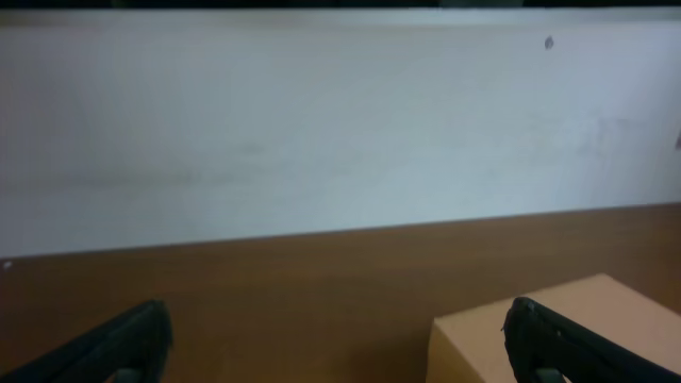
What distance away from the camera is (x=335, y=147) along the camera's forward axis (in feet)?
2.010

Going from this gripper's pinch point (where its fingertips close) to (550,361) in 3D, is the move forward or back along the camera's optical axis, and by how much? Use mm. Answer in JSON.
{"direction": "back", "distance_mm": 18}

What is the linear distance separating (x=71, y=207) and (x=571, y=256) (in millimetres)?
840

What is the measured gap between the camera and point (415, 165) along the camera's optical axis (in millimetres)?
649

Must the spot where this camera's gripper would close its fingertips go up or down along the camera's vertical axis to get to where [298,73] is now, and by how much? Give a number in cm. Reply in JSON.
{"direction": "up", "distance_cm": 22.6}

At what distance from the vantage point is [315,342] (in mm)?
404

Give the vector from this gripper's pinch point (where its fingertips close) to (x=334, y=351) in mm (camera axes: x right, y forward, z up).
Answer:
(-8, 295, -146)

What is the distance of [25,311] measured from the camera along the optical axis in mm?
461

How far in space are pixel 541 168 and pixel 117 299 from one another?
30.50 inches

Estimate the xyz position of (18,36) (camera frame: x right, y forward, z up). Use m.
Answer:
(-0.454, 0.481, 0.219)

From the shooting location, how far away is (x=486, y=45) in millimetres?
590

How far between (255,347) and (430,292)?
9.66 inches

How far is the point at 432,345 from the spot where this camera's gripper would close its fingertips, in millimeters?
237

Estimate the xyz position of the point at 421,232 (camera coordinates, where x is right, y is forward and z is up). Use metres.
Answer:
(0.151, 0.656, -0.076)

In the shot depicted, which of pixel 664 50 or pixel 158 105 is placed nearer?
pixel 158 105

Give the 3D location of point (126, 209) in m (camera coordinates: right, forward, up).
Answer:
(-0.373, 0.591, -0.028)

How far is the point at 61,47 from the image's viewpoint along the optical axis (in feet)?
1.618

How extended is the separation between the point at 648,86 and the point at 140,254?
0.998 m

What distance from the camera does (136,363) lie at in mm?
81

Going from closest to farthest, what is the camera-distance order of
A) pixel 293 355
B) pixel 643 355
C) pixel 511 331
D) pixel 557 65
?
pixel 511 331, pixel 643 355, pixel 293 355, pixel 557 65

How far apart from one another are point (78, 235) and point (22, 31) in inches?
12.67

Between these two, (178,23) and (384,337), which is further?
(178,23)

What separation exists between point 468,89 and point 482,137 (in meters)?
0.096

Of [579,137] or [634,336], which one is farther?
[579,137]

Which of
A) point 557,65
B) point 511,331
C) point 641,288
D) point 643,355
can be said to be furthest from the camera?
point 557,65

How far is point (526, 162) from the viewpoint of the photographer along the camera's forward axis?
26.89 inches

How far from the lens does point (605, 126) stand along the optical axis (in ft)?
2.235
